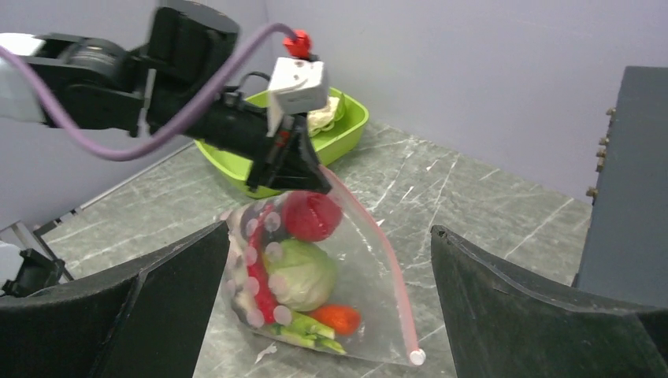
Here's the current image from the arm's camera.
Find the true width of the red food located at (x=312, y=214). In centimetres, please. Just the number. 7.6
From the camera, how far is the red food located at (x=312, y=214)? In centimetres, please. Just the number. 42.9
